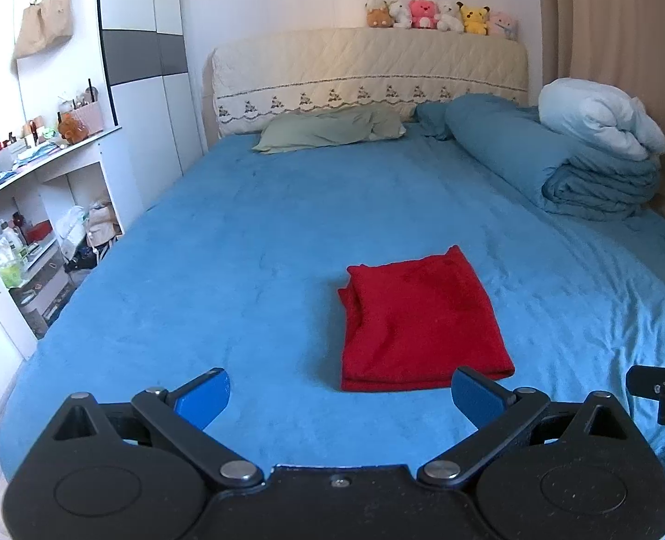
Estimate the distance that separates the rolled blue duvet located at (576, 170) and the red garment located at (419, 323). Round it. Roughly 0.68 meters in a straight line.
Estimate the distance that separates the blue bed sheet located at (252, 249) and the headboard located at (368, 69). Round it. Roughly 1.45 meters in a straight line.
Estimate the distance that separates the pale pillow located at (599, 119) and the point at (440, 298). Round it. Roughly 0.73 meters in a straight line.
